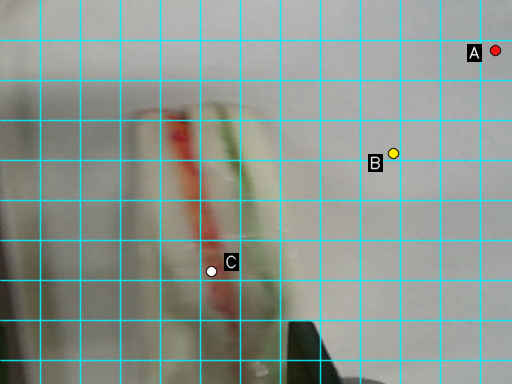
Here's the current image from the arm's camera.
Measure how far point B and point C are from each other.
About 0.102 meters apart.

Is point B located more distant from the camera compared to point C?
yes

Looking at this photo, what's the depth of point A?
It's 0.239 meters away.

